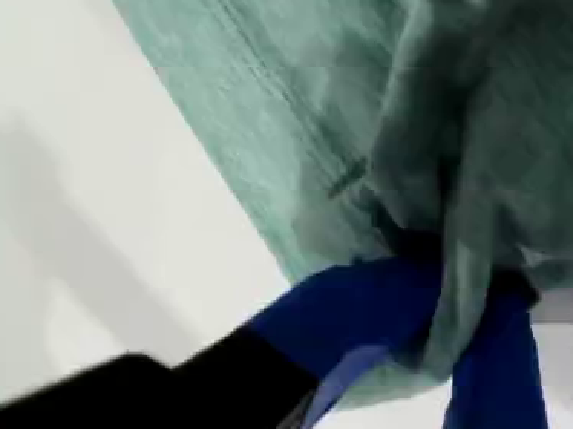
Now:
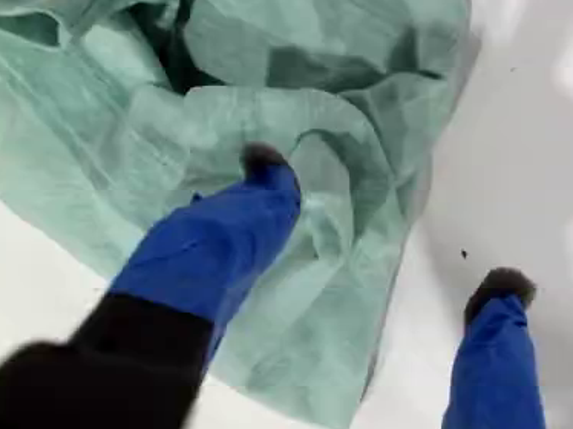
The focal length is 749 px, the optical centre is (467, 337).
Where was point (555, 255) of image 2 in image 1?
out of view
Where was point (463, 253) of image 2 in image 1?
out of view
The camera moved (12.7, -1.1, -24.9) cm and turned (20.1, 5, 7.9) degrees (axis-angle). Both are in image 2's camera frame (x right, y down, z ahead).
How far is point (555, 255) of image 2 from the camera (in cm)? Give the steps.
Match in image 1: out of view, so can't triangulate
Depth ≈ 27.0 cm
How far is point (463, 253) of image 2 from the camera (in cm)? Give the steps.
Match in image 1: out of view, so can't triangulate
Depth ≈ 28.5 cm
